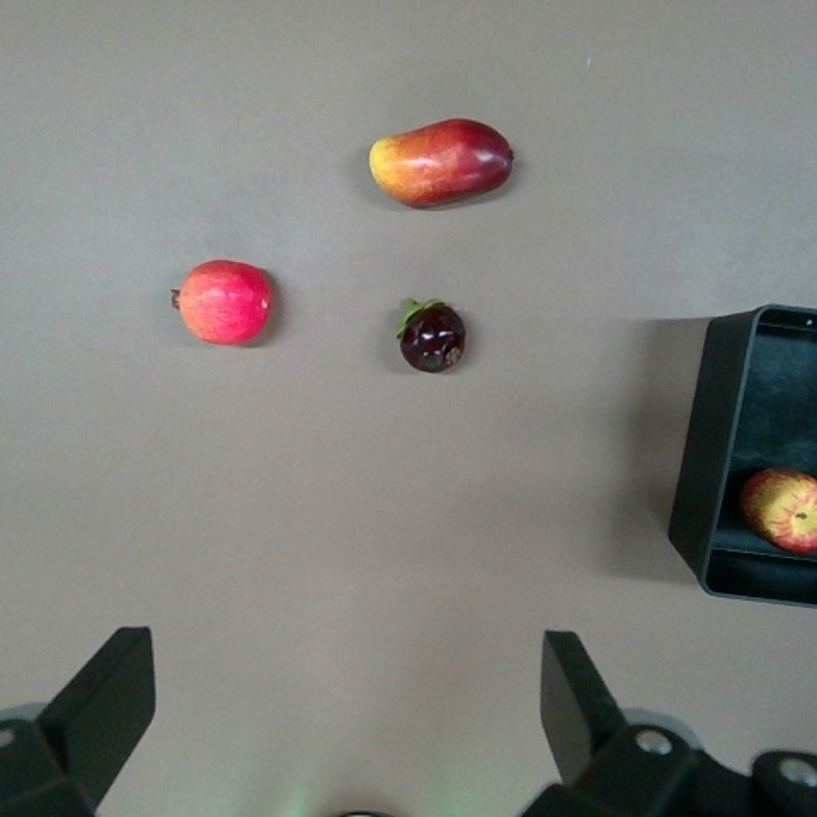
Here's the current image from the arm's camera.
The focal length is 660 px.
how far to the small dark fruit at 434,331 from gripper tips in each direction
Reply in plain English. Go 5.0 cm to the right, 9.9 cm up and 41.9 cm forward.
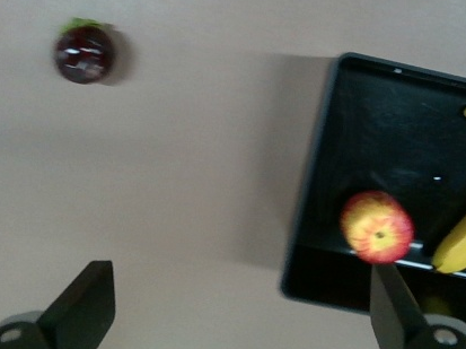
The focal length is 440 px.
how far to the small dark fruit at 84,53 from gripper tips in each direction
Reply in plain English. Go 17.3 cm to the left, 10.5 cm up and 27.4 cm forward.
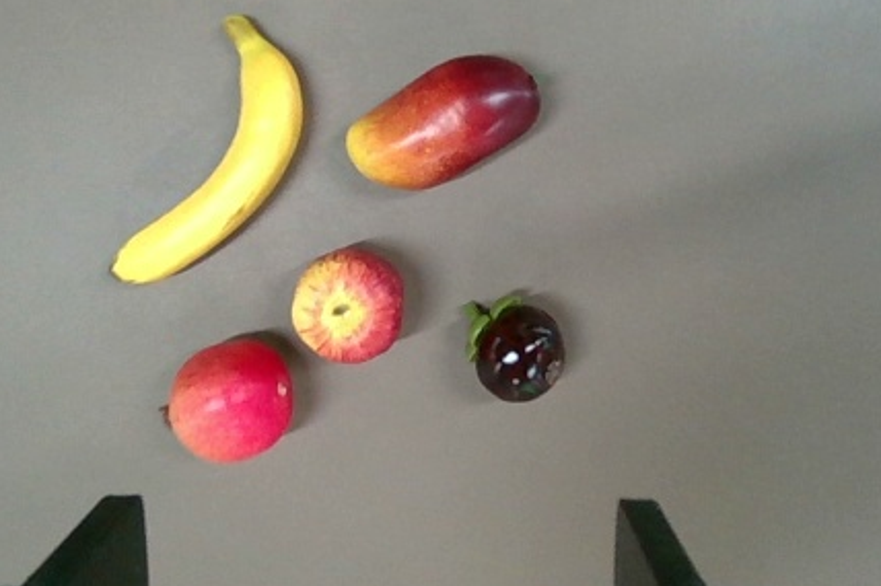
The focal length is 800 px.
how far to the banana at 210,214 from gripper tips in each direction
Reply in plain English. Go 12.9 cm to the left, 4.7 cm up and 34.7 cm forward.
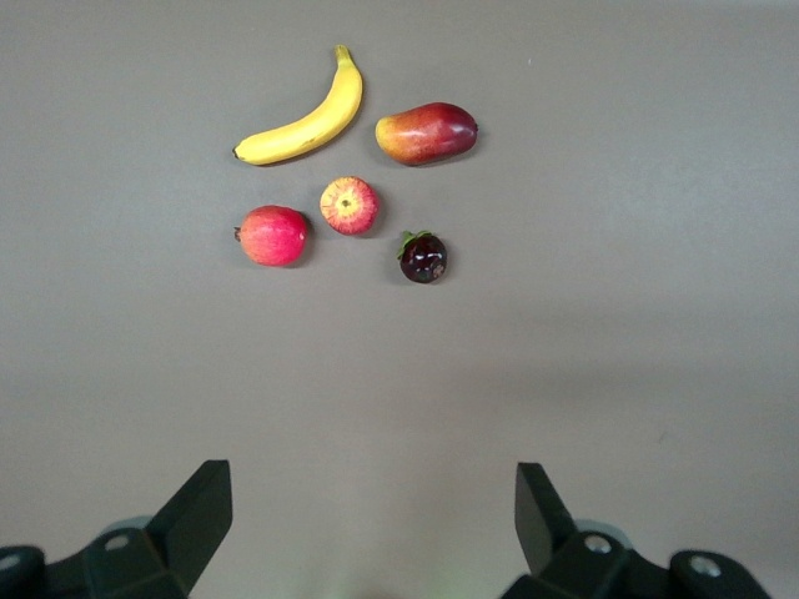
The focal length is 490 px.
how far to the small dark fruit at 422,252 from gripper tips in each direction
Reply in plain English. Go 3.3 cm to the right, 8.8 cm up and 43.1 cm forward.
